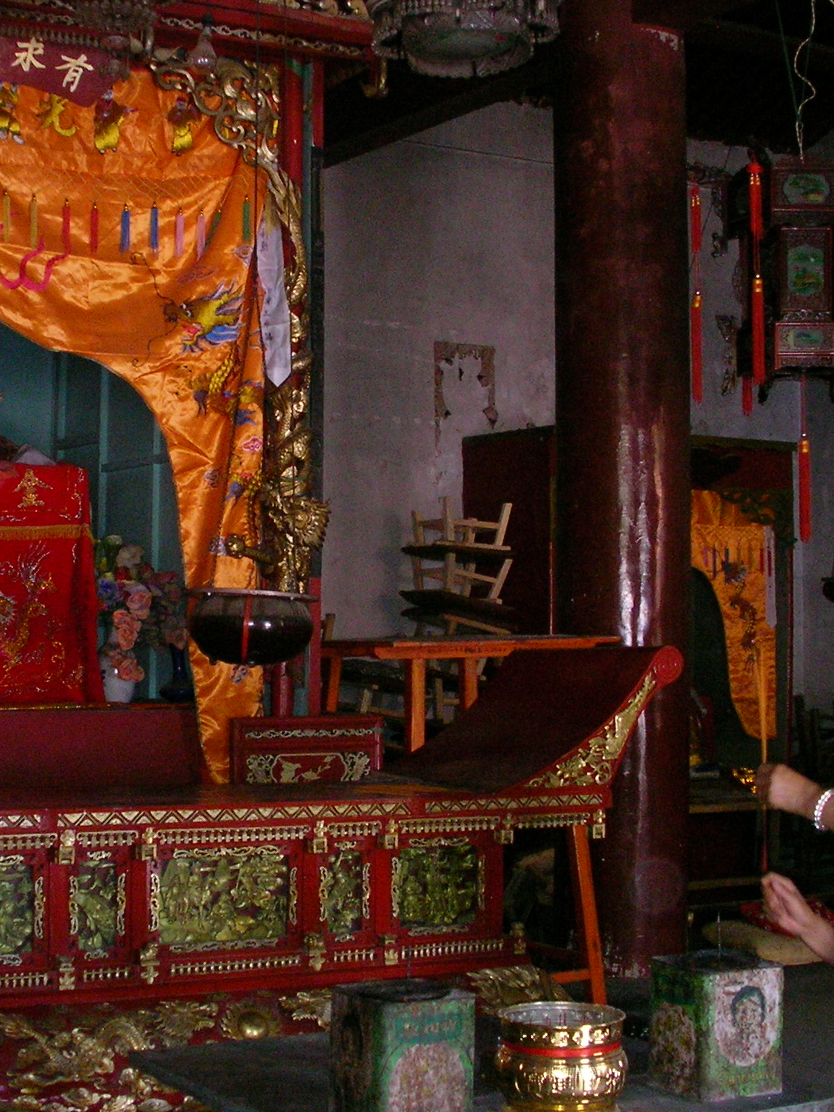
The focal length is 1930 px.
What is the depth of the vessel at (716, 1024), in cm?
329.4
